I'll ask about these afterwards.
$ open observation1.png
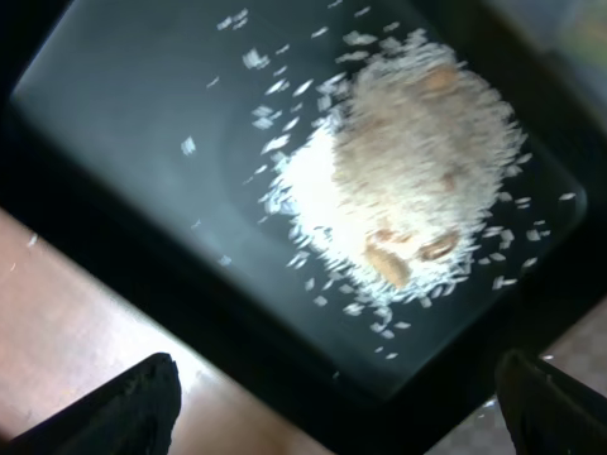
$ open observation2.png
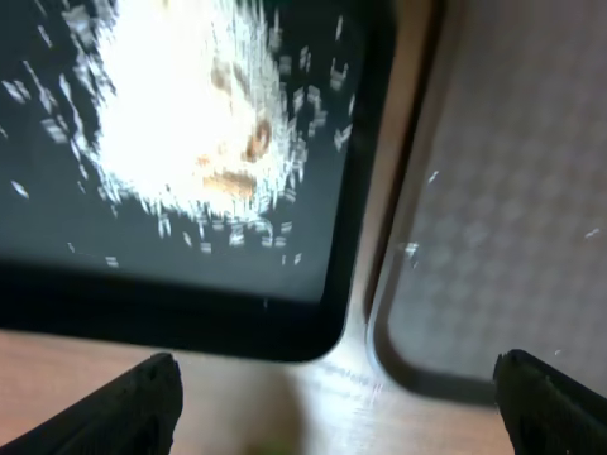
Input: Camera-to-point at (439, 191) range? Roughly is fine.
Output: 23 centimetres
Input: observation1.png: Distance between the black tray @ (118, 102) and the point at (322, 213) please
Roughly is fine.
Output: 11 centimetres
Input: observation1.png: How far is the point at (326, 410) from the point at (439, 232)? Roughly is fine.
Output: 11 centimetres
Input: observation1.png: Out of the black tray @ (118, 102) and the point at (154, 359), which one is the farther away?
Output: the black tray @ (118, 102)
